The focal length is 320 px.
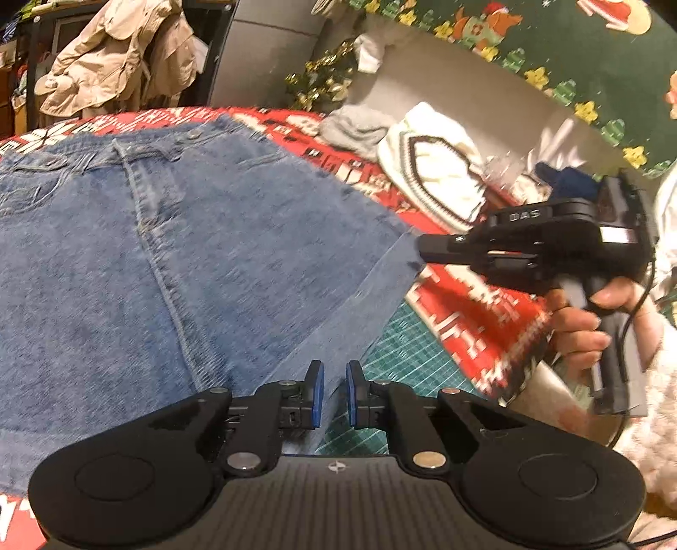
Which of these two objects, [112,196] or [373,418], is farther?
[112,196]

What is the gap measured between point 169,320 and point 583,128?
0.998 m

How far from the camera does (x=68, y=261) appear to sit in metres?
0.146

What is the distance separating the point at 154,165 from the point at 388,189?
28.3 cm

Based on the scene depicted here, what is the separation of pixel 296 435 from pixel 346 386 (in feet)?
0.143

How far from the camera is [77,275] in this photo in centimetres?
14.4

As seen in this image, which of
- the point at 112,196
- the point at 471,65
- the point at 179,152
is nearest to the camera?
the point at 112,196

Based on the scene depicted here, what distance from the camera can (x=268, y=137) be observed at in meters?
0.351

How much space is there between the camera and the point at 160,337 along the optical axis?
0.147m

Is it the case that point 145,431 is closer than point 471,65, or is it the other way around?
point 145,431

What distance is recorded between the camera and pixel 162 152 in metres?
0.253

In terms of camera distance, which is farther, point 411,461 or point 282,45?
point 282,45

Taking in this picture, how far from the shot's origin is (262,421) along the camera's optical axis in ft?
0.248

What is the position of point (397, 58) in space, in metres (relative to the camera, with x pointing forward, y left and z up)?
(1.006, -0.244, 0.972)

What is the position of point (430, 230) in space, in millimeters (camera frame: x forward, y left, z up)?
(354, -109, 76)

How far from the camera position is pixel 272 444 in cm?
6.6

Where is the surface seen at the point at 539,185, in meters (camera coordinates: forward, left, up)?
(0.658, -0.523, 0.285)

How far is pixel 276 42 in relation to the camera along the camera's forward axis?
3.703 feet

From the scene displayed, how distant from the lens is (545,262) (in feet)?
0.643

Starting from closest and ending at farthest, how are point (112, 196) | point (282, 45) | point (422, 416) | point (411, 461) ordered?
point (411, 461), point (422, 416), point (112, 196), point (282, 45)

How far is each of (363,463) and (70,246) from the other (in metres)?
0.219

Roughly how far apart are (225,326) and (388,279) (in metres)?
0.141

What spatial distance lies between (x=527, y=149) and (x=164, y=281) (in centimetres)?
100.9
